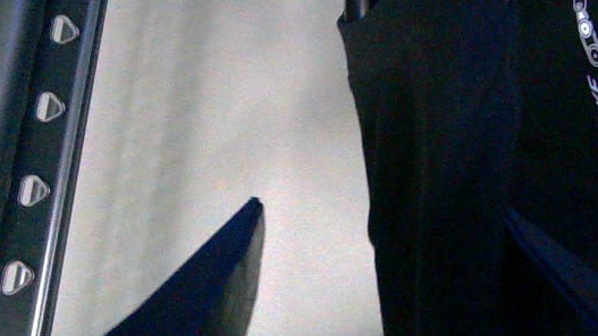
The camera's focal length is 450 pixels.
By how much should the gripper move forward to bring its tips level with the rail at [47, 111]?
Options: 11.3 cm | 18.2 cm
Answer: 18.2 cm
From the wrist camera, does the rail at [47, 111] show up left or right of the gripper?
Options: left | right
Answer: left
